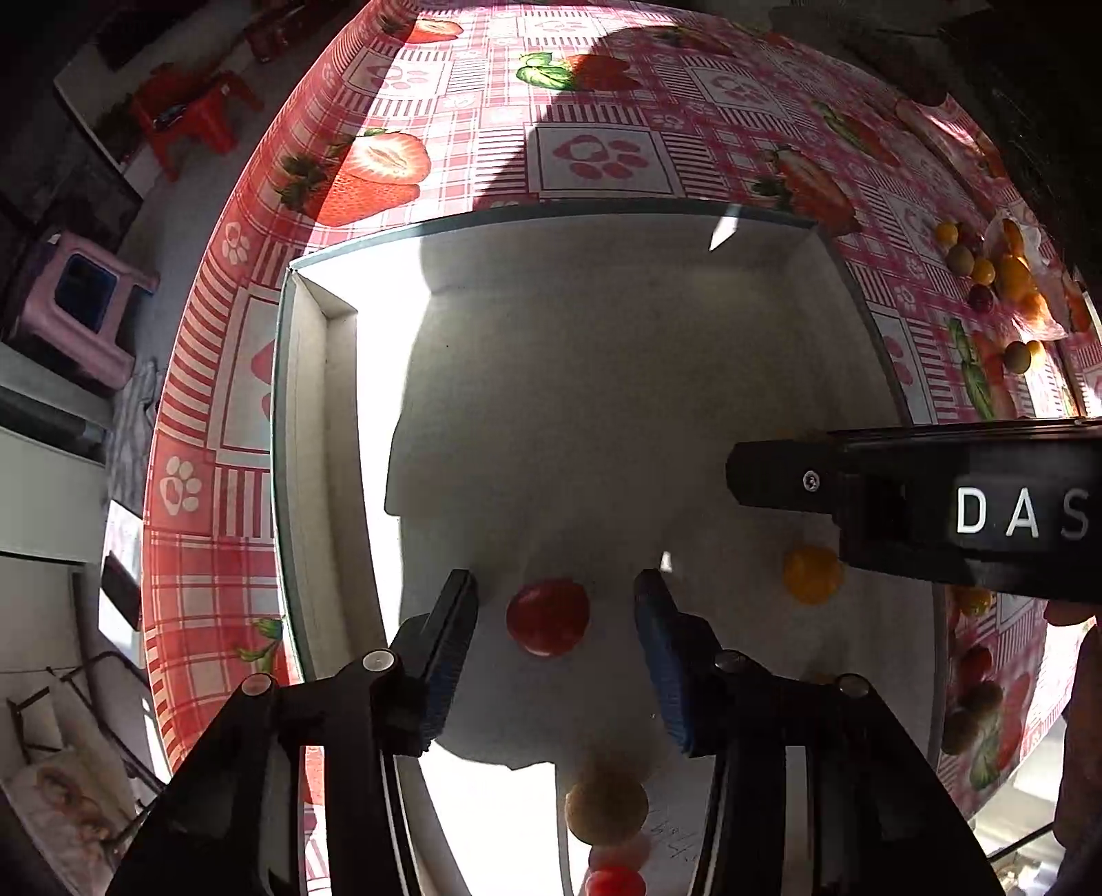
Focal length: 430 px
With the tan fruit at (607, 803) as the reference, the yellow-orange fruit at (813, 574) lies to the right in the picture.
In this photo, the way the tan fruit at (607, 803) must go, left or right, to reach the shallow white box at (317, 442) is left.
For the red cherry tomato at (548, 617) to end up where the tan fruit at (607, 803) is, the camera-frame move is 0.7 inches right, 2.4 inches down and 0.5 inches back.
